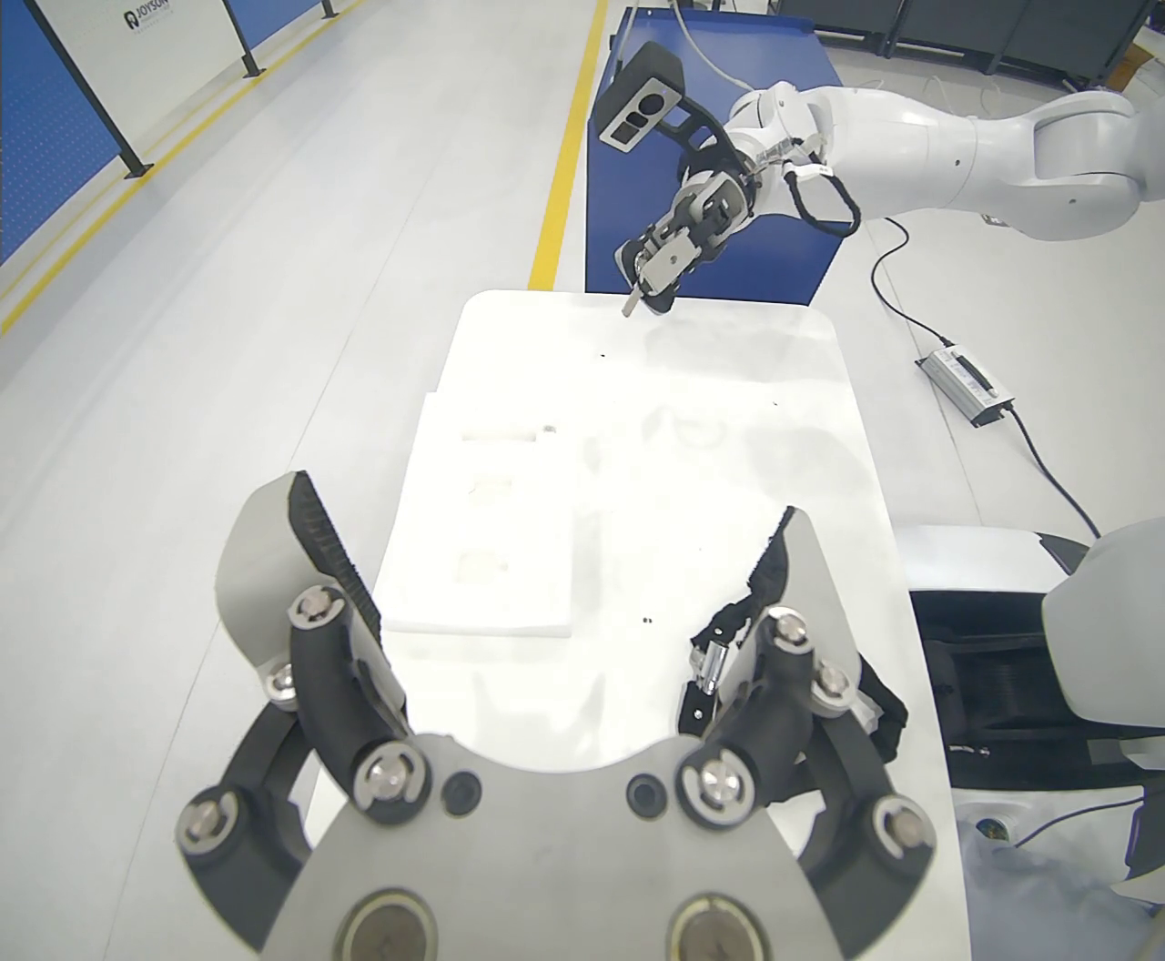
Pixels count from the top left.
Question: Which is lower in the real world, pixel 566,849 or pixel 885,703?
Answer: Pixel 885,703.

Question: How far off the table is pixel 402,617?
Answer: Around 36 mm.

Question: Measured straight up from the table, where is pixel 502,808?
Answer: Around 408 mm.

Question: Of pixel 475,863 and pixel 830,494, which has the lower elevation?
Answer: Pixel 830,494.

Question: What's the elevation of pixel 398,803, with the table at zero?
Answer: Around 408 mm.

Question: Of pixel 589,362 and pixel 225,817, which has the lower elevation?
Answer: Pixel 589,362.

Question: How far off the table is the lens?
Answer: Around 476 mm.

